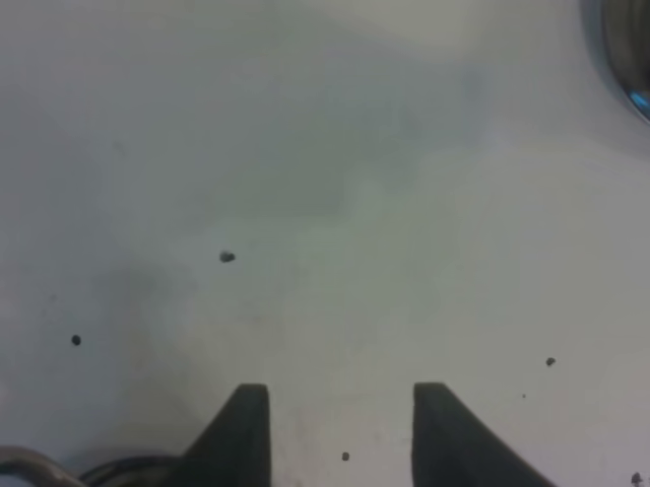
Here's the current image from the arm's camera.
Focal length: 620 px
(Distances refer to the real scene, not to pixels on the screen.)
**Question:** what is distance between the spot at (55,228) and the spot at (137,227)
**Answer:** I'd say 30 mm.

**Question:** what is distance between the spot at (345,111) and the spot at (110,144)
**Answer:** I'd say 86 mm.

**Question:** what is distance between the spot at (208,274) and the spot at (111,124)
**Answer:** I'd say 65 mm.

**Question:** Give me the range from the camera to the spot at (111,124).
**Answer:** Estimated at 224 mm.

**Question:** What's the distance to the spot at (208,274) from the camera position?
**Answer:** Its depth is about 235 mm.

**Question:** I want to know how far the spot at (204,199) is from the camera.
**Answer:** Roughly 229 mm from the viewpoint.

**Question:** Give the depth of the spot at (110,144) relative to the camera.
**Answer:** The depth is 226 mm.

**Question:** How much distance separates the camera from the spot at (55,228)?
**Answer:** Close to 232 mm.

